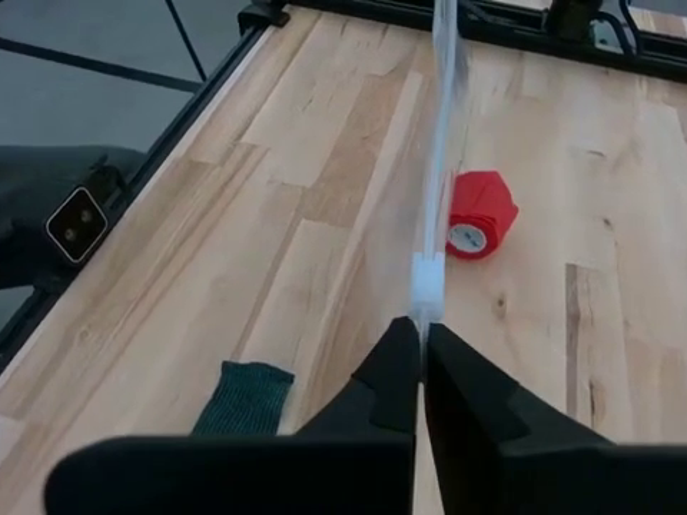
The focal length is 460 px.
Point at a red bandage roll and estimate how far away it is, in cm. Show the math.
Location: (481, 215)
Edges: (479, 257), (486, 172)
Span in the image = √((486 − 479)² + (257 − 172)²) = 85 px
Physical span ≈ 6.7 cm
Depth = focal length × physical span ÷ span in the image = 460 × 6.7 ÷ 85 = 36.3 cm
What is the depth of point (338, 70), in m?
0.518
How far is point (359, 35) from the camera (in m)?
0.566
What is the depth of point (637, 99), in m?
0.530
